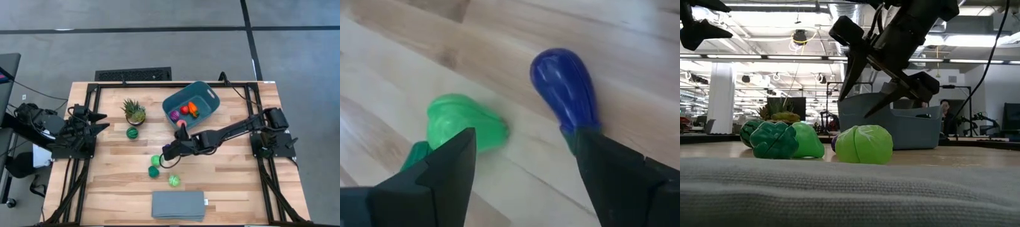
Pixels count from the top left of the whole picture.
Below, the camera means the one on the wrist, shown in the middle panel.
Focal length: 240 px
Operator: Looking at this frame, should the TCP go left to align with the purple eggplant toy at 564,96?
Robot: No.
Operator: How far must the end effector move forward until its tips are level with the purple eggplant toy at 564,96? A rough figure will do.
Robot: 0.04 m.
